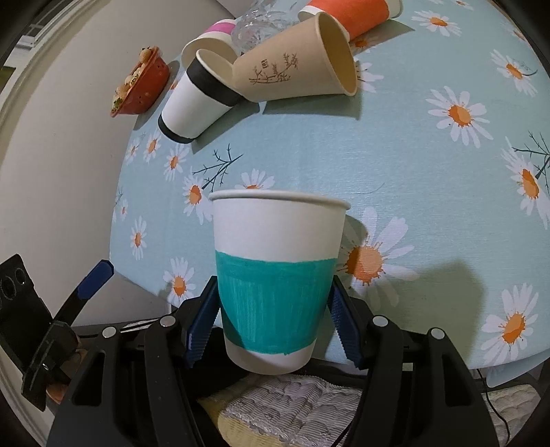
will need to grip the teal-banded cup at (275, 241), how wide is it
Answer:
0.054 m.
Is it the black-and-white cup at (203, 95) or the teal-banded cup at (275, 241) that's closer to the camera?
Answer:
The teal-banded cup.
